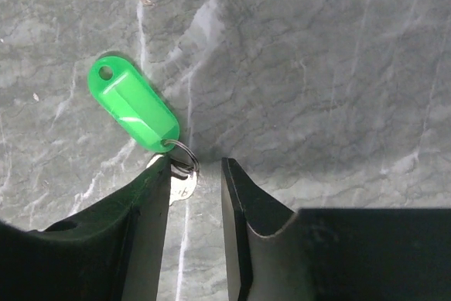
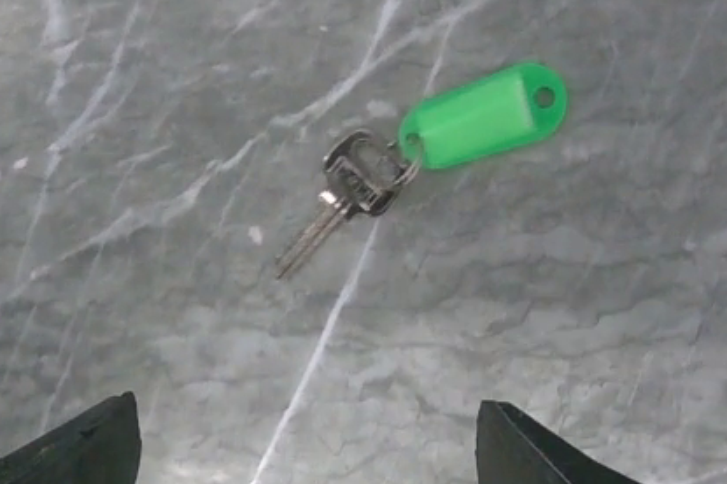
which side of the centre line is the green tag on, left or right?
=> right
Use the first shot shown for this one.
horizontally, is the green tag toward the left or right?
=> left
